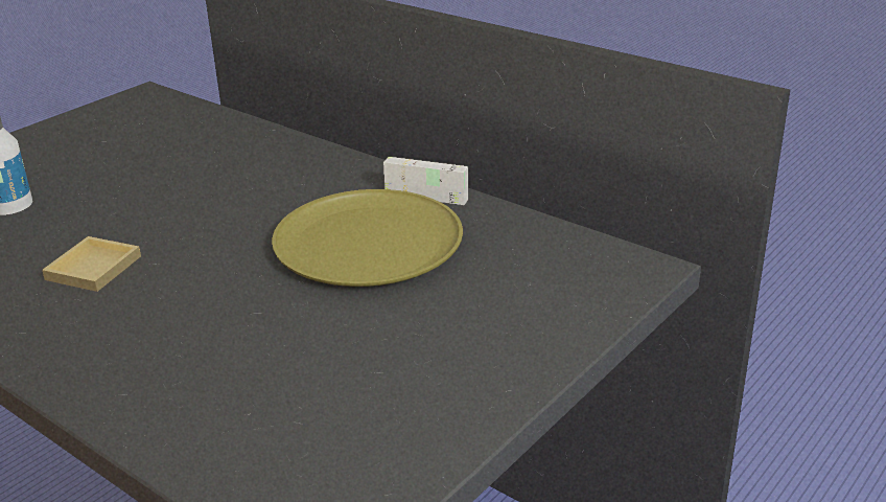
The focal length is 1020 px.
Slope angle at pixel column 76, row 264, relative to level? ~1 deg.
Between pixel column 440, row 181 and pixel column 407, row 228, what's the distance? ~3.1 inches.
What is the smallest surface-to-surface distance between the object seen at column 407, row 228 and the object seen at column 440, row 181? ~0.5 inches.
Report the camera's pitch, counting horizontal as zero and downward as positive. ~30 deg.
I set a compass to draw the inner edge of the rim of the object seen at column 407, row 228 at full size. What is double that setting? ~7.7 inches.
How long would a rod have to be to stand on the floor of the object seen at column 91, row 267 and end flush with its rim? ~0.3 inches.
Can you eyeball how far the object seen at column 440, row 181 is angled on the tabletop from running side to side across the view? ~19 deg.
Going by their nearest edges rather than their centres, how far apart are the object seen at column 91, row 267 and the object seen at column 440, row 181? ~11.2 inches.
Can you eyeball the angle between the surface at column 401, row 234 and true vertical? ~90 deg.
